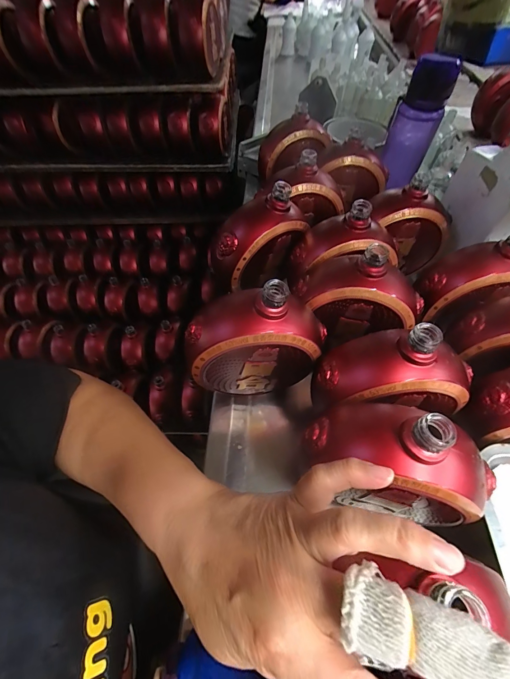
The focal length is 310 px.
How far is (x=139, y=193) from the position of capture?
93.6 cm

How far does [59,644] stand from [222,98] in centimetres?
99.9

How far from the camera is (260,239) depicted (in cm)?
35.4

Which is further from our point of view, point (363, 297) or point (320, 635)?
point (363, 297)

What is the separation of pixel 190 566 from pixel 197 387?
1.670 feet

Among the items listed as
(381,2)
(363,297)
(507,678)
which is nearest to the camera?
(507,678)

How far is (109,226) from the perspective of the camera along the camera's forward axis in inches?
40.13

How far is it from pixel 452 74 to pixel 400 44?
3.862ft

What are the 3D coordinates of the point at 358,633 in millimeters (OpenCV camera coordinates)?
(41, 115, 120)

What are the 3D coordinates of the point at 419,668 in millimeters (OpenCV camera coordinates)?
(62, 124, 115)

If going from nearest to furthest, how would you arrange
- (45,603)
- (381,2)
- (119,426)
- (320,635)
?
(320,635)
(45,603)
(119,426)
(381,2)

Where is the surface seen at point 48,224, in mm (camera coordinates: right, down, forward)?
(-692, -385, 1020)

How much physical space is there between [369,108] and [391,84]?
4.09 inches

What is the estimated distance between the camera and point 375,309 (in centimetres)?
31.7

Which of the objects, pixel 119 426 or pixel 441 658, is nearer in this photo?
pixel 441 658

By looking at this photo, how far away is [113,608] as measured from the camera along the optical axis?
0.214 metres

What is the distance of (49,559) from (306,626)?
0.530 ft

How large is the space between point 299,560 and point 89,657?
0.159 meters

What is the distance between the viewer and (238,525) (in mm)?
173

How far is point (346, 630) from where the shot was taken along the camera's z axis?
12.0 centimetres

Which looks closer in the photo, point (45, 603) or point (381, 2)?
point (45, 603)

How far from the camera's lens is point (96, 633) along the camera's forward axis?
196 mm

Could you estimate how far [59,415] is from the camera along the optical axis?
268 mm
